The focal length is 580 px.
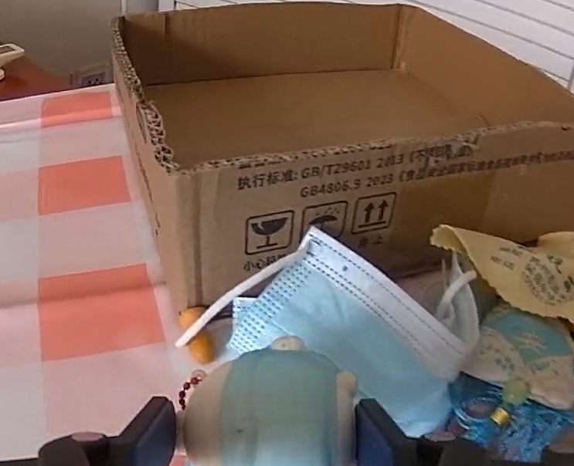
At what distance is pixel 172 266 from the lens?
9.46 inches

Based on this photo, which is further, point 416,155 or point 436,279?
point 436,279

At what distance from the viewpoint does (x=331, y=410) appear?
12.3 cm

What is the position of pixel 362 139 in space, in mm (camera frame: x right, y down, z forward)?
(49, -61, 372)

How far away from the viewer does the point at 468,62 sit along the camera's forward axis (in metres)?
0.403

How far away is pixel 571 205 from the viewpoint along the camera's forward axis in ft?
0.986

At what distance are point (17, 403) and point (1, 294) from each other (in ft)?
0.219

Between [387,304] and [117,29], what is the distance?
0.854 ft

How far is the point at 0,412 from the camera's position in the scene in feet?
0.650

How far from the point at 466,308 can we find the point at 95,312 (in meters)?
0.158

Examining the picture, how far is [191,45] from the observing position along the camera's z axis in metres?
0.416

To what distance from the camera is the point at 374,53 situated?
48.0 centimetres

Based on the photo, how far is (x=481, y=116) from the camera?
400 millimetres

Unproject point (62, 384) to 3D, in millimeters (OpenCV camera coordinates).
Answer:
(-90, 60, 214)

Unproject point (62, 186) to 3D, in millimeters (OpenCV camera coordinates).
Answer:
(-134, -29, 327)

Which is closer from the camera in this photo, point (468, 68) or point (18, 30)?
point (468, 68)

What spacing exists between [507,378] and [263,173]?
11.5 centimetres

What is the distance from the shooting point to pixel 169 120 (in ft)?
1.234

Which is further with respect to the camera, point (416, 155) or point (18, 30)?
point (18, 30)

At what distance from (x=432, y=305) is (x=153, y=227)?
0.458ft

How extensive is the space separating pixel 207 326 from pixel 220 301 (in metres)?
0.026

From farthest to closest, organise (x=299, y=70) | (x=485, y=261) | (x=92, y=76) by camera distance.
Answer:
1. (x=92, y=76)
2. (x=299, y=70)
3. (x=485, y=261)

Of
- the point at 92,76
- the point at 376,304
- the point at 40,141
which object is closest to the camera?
the point at 376,304
